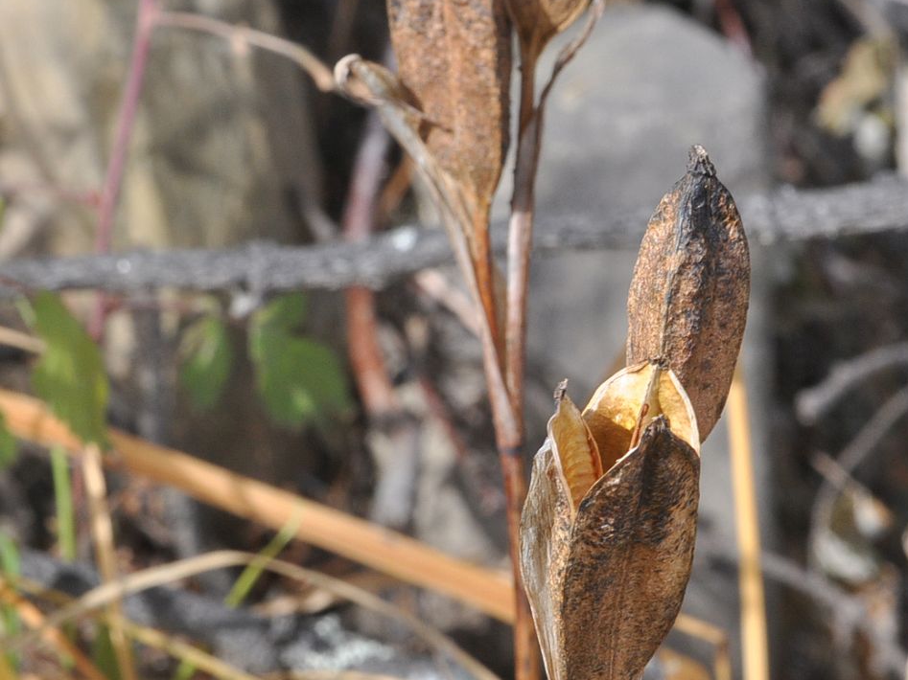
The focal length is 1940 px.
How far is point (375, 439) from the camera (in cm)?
48.7
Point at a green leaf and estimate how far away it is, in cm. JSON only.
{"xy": [70, 370], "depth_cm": 32.9}
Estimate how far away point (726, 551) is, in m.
0.471
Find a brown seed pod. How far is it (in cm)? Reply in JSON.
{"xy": [449, 11], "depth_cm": 21.9}
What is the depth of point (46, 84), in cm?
42.3
